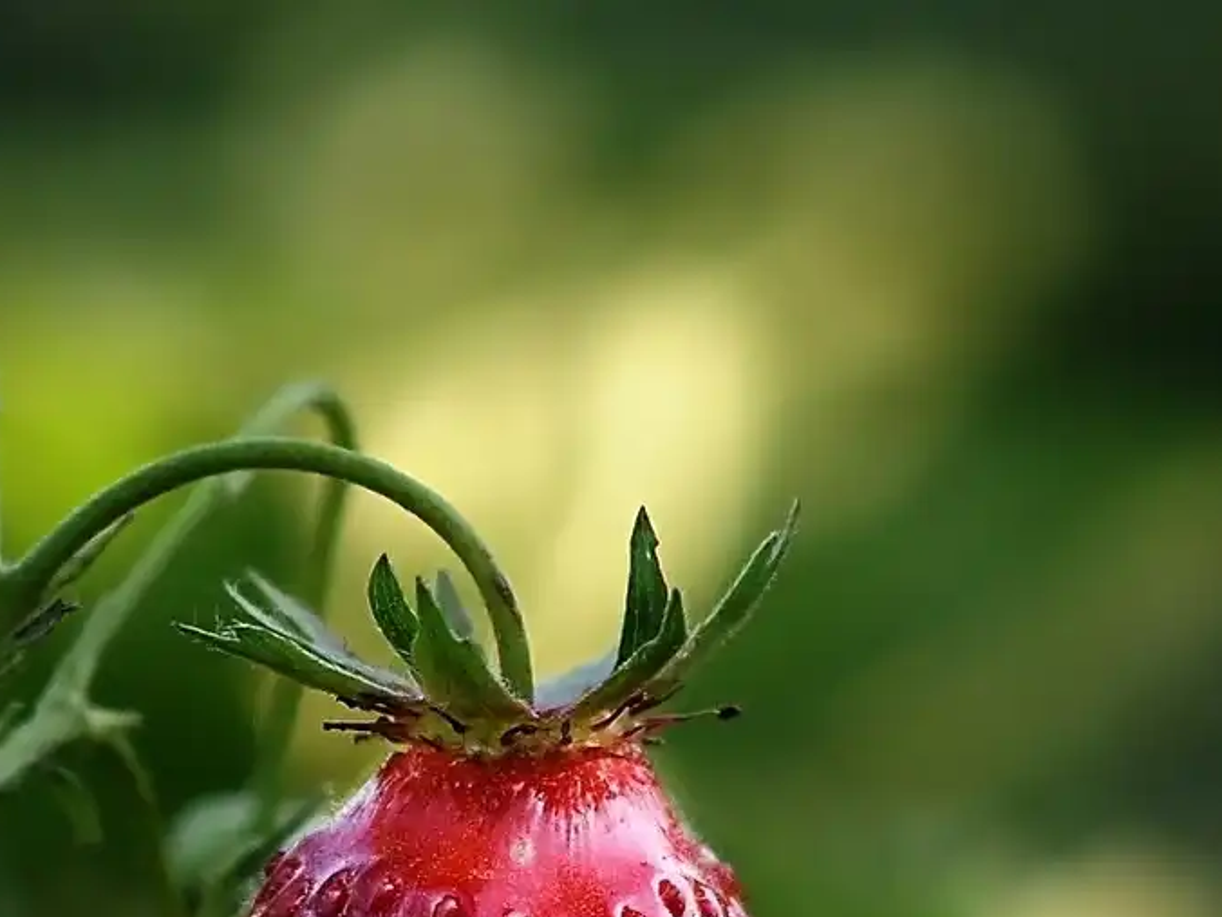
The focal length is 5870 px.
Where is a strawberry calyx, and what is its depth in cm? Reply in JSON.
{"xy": [467, 679], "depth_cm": 22.5}
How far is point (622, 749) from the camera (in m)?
0.232
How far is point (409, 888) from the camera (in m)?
0.224
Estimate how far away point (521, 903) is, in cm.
22.5
